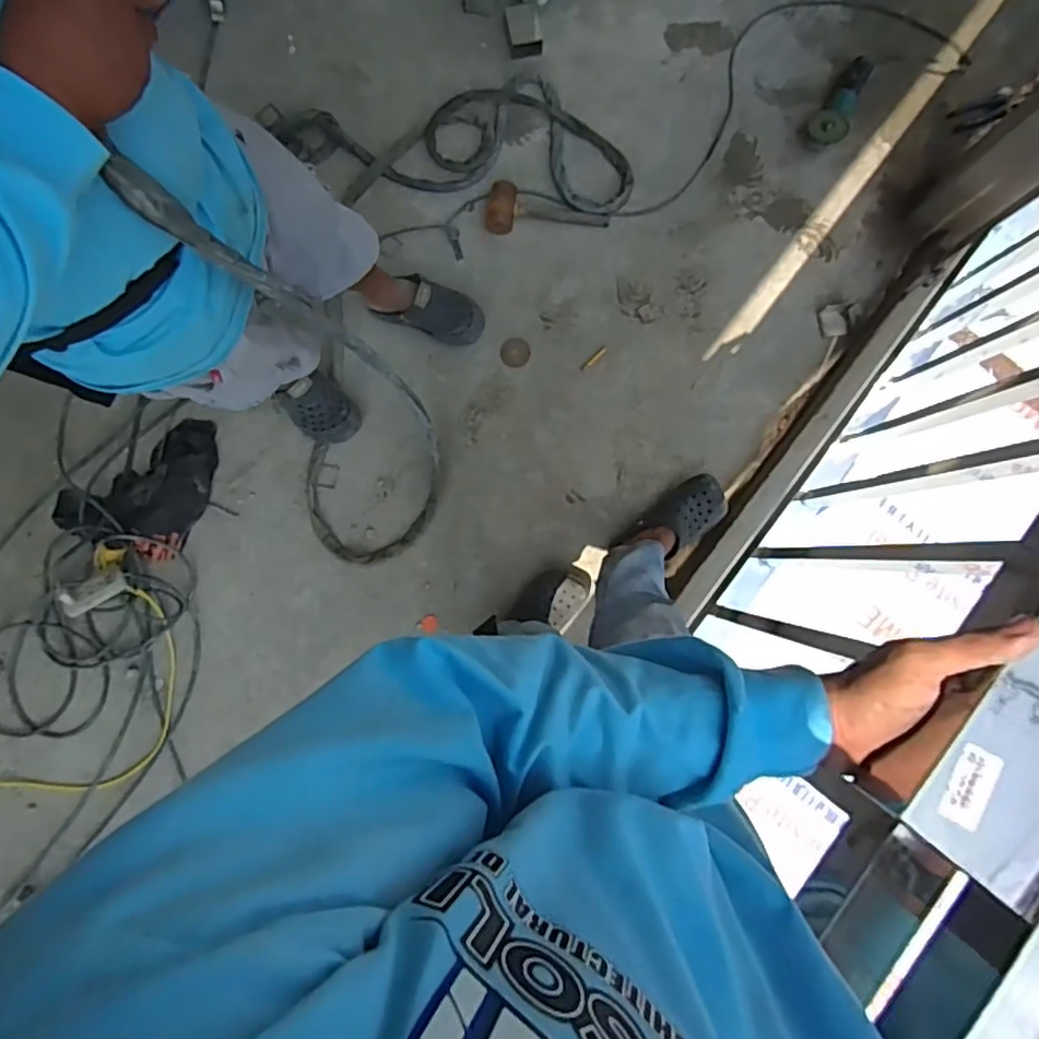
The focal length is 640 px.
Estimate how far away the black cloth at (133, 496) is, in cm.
147.1
